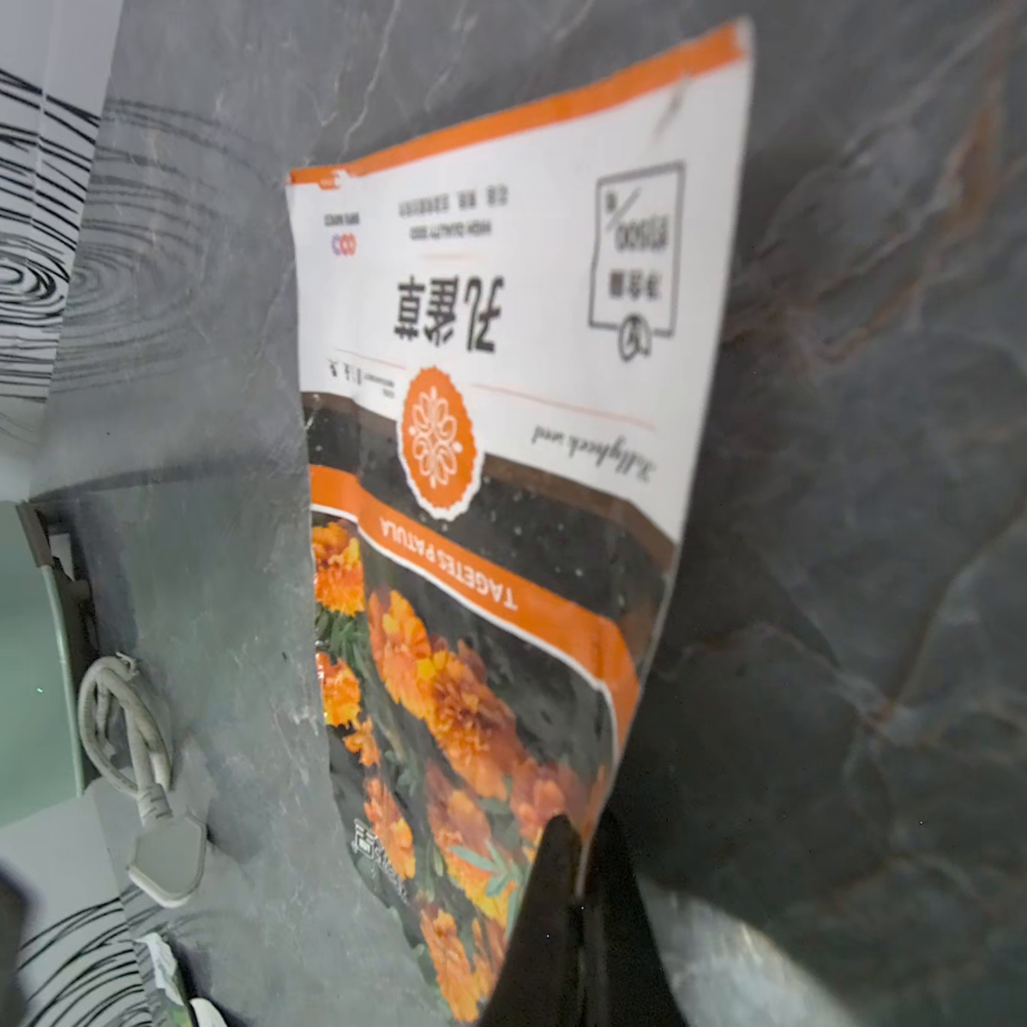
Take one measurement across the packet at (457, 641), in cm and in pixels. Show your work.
Physical size ~ 17.8 cm
Opposite edges: (418, 958), (523, 106)
Size in the image = sqrt((523 - 418)**2 + (958 - 106)**2) = 858 px
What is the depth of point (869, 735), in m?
0.07
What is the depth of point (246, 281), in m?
0.16
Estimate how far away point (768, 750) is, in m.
0.08
